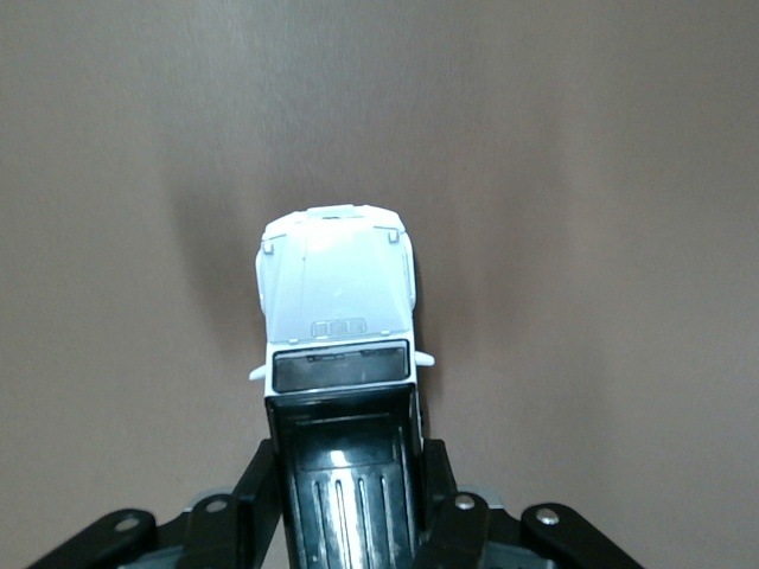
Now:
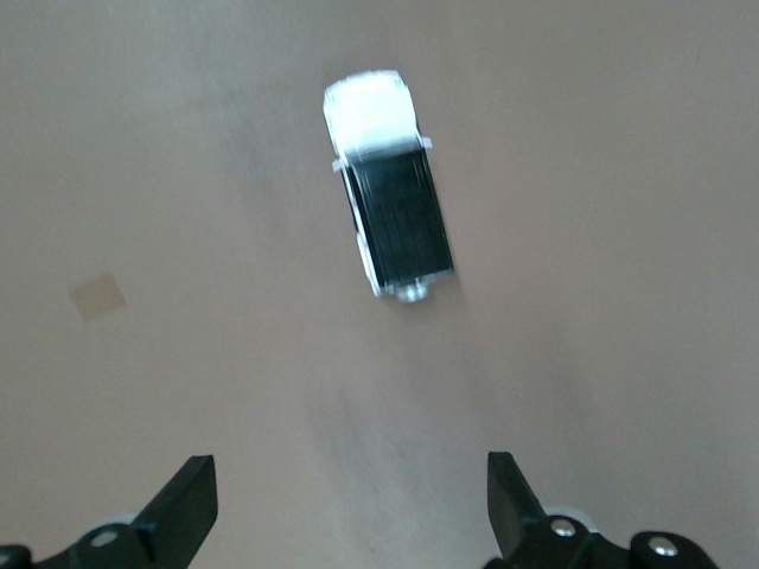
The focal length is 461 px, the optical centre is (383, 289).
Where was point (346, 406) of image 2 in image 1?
[163, 198]
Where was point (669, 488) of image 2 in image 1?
[708, 464]
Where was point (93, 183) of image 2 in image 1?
out of view
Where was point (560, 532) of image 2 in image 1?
on the gripper
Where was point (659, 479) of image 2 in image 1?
[696, 445]
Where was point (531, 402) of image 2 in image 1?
[505, 262]
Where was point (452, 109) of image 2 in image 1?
out of view
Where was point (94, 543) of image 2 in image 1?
on the gripper
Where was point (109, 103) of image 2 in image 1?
out of view
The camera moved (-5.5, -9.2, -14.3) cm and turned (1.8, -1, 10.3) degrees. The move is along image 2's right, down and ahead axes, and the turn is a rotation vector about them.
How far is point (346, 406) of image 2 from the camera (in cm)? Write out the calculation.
Same point in image 1: (163, 198)
Lens distortion: small
With the camera's turn undone = (163, 198) rotated by (-1.8, 1, -10.3) degrees = (162, 253)
Shift in x = 162 - 346 = -184 px
Pixels from centre = 162 - 383 = -221 px
Depth = (focal length · move right - pixels from centre · move ahead) / shift = (461 · (-5.5) - (-221) · (-14.3)) / (-184) = (-2535.5 - 3160.3) / (-184) = -5695.8 / (-184) = 31.0 cm
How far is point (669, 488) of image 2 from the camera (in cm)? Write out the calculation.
Same point in image 1: (708, 464)
Lens distortion: small
With the camera's turn undone = (708, 464) rotated by (-1.8, 1, -10.3) degrees = (752, 420)
Shift in x = 752 - 669 = 83 px
Pixels from centre = 752 - 383 = 369 px
Depth = (focal length · move right - pixels from centre · move ahead) / shift = (461 · (-5.5) - 369 · (-14.3)) / 83 = (-2535.5 - (-5276.7)) / 83 = 2741.2 / 83 = 33.0 cm
